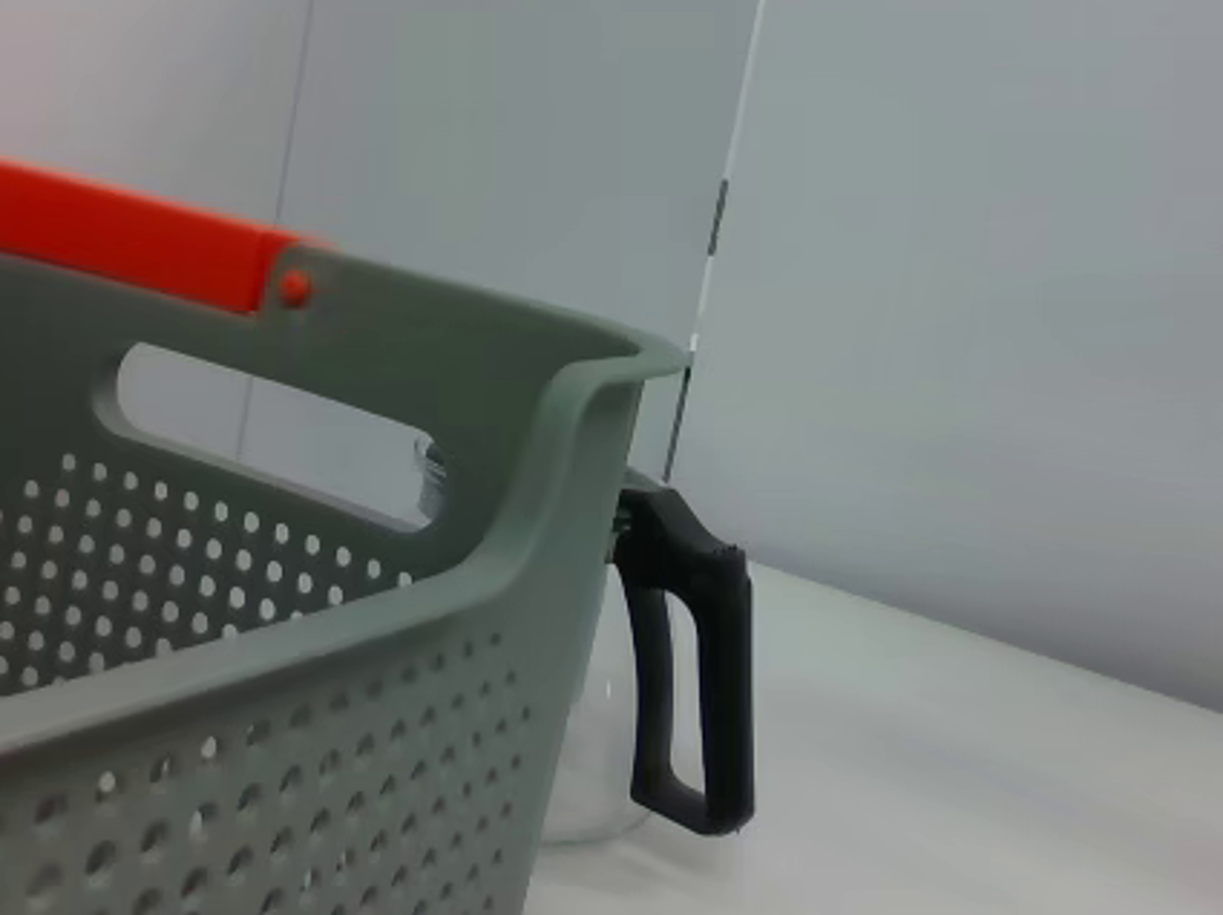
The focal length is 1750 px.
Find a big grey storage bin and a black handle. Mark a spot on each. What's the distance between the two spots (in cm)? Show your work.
Big grey storage bin: pixel (271, 821), depth ≈ 27.5 cm
Black handle: pixel (669, 551), depth ≈ 55.0 cm
Gap across the image ≈ 7.3 cm
Depth gap = 55.0 − 27.5 = 27.5 cm
Distance = √(gap across the image² + depth gap²) = √(7.3² + 27.5²) = 28.5 cm
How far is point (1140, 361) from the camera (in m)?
0.877
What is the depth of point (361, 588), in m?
0.438
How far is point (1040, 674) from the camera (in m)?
0.865
